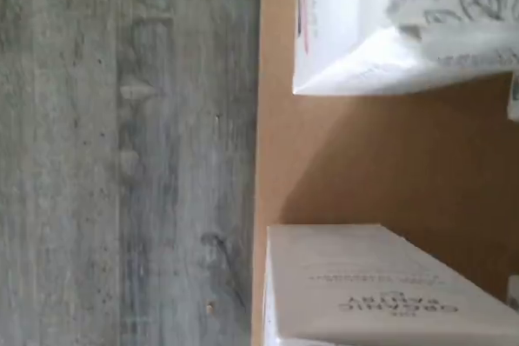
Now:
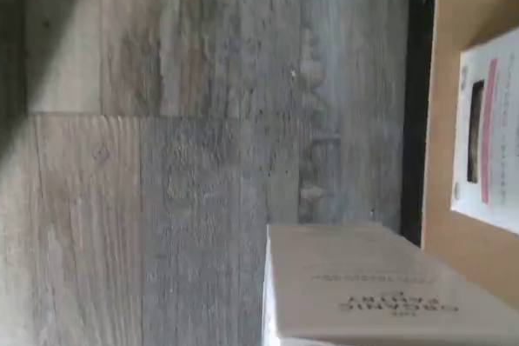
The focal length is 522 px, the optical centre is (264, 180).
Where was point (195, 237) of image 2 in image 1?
out of view
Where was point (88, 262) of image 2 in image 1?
out of view
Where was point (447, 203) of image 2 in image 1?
[289, 86]
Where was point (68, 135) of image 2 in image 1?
out of view
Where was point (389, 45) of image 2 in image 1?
out of view
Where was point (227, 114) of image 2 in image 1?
out of view
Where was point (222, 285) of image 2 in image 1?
[13, 215]
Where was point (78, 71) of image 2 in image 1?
out of view
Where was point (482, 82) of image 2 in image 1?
out of view
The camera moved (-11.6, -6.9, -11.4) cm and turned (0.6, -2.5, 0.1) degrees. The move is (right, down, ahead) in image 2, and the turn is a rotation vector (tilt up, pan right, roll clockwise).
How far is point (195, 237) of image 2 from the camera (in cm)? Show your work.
Same point in image 1: out of view, so can't triangulate
Estimated depth ~ 47.6 cm
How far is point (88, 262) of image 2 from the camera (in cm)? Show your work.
Same point in image 1: out of view, so can't triangulate
Estimated depth ~ 47.2 cm
